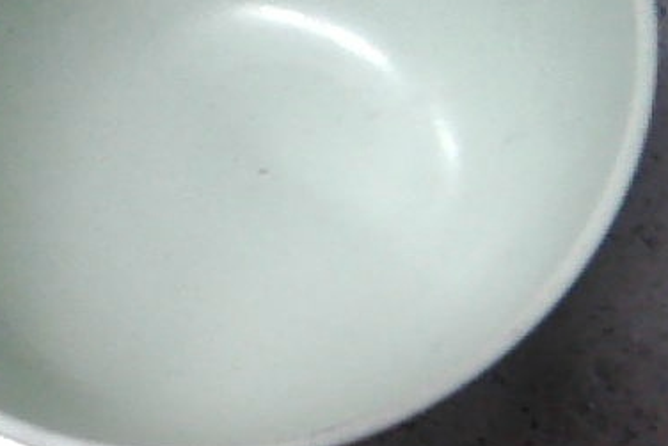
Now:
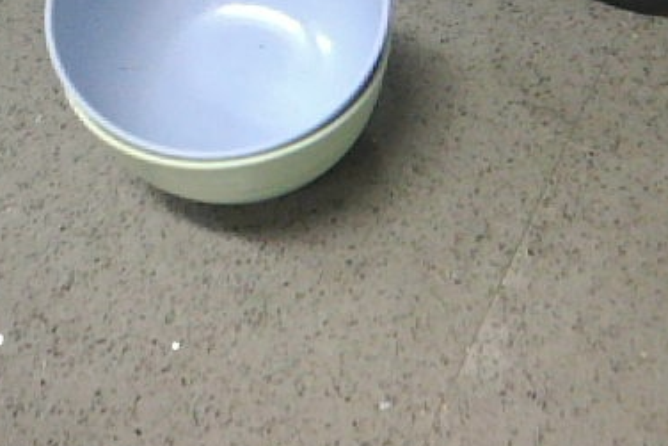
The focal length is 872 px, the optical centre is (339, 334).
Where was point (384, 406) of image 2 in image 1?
out of view
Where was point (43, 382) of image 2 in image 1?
out of view
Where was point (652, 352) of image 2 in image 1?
out of view
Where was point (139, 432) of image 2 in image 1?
out of view
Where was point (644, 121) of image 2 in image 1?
out of view
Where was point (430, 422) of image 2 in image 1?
out of view
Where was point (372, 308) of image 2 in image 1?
out of view
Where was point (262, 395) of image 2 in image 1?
out of view
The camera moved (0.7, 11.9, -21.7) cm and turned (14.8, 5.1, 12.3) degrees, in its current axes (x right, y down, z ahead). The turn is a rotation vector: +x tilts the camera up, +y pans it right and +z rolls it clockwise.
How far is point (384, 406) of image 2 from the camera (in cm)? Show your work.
In image 1: out of view, so can't triangulate
Estimated depth ~ 33.2 cm
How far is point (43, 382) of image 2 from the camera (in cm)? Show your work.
In image 1: out of view, so can't triangulate
Estimated depth ~ 34.6 cm
